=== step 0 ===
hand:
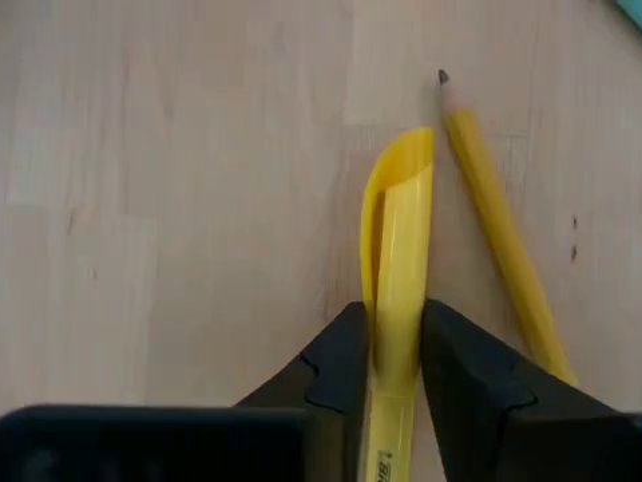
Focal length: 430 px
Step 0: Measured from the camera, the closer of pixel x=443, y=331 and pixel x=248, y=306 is pixel x=443, y=331.
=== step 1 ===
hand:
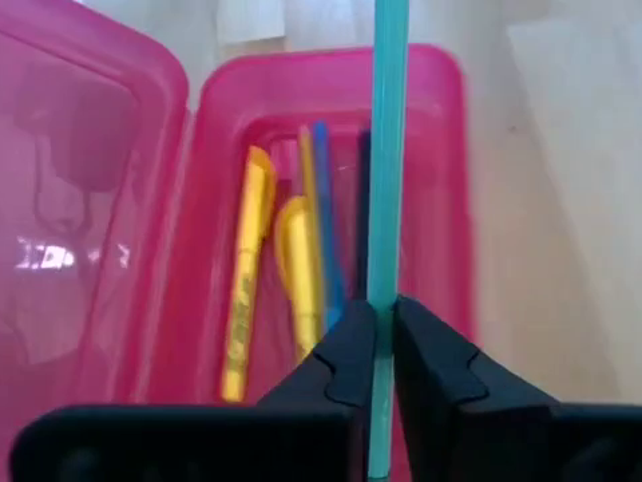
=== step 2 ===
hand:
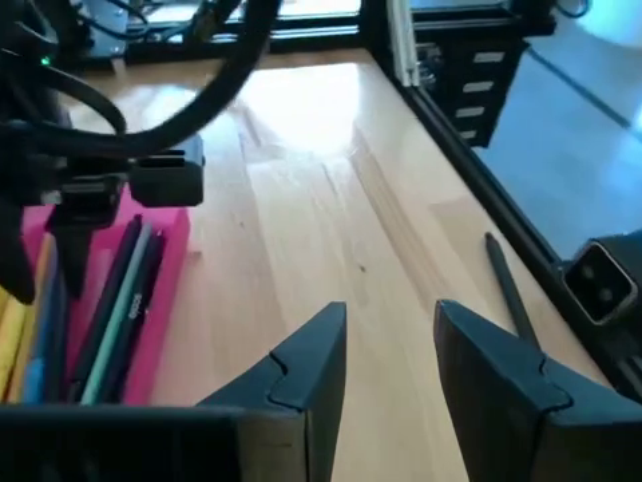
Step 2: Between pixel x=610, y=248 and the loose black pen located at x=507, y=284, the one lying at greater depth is the loose black pen located at x=507, y=284.
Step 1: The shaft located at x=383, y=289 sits 10 cm from the camera.
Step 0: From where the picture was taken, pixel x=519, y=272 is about 10 cm away.
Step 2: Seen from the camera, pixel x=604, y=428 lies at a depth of 5 cm.
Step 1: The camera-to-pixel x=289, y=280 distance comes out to 22 cm.
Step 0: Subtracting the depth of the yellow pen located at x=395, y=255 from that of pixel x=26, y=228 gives 2 cm.
